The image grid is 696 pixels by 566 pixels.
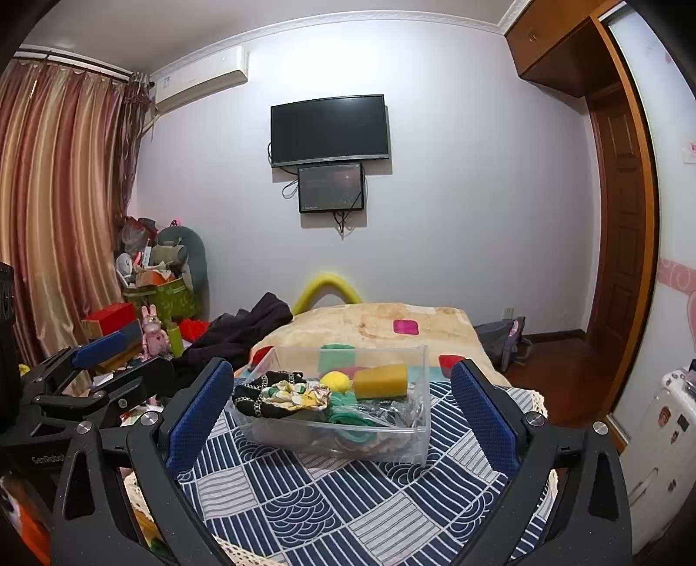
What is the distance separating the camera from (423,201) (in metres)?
1.54

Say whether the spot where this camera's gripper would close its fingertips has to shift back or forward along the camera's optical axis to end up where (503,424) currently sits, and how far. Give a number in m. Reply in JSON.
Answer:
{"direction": "back", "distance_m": 0.059}

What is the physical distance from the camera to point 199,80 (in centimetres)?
130.9

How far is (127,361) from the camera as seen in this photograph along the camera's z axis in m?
0.92

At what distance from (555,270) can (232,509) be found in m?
2.18

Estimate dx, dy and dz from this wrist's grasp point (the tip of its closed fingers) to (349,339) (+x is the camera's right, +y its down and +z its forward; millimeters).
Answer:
(24, 108, 649)

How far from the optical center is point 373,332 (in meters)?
0.85

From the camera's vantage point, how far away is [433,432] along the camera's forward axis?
1.008 ft

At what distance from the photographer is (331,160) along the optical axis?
4.837ft

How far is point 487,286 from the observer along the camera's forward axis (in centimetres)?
162.6

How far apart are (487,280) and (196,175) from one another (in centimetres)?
219.2

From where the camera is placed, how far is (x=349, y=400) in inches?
12.66

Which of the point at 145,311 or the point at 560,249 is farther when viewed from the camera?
the point at 560,249

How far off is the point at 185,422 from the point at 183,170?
2.16m

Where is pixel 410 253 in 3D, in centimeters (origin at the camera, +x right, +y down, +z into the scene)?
(43.6, -22.8, 163.7)

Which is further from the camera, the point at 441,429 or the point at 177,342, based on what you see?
the point at 177,342

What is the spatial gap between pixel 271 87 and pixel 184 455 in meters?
2.03

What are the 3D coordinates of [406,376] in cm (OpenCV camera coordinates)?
(7.7, 10.3, 30.0)

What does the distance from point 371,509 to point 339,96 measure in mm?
1820

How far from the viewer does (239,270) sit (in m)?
1.80

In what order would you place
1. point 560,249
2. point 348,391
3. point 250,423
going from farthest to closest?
point 560,249 → point 348,391 → point 250,423

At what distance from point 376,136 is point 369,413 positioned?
5.075 feet

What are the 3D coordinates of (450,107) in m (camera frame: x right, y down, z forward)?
(0.710, -1.170, 1.337)

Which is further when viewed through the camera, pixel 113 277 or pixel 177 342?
pixel 113 277

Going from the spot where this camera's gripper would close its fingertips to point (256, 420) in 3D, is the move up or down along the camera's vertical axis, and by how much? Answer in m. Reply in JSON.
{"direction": "down", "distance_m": 0.125}

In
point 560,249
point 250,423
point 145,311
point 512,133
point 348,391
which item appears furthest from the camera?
point 560,249

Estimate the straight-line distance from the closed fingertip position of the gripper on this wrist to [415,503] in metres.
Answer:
0.23
